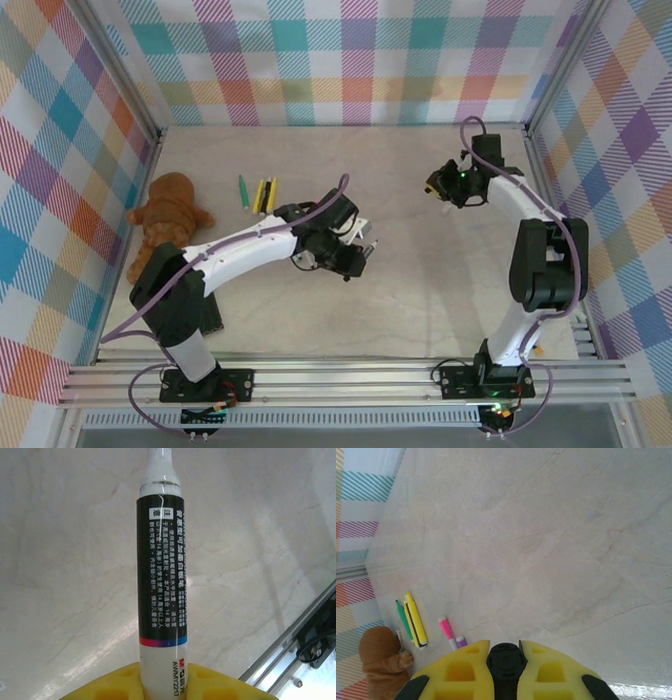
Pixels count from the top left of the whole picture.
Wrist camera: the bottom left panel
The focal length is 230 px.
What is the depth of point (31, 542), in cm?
15.3
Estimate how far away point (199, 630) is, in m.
0.229
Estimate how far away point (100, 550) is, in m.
0.174
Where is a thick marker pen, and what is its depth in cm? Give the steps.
Pixel: (160, 565)
Opposite edges: (137, 588), (186, 587)
Apparent size = sqrt((186 - 137)**2 + (588 - 587)**2) = 49 px
True size ~ 1.4 cm
Distance = focal length * true size / apparent size = 230 * 1.4 / 49 = 6.6 cm
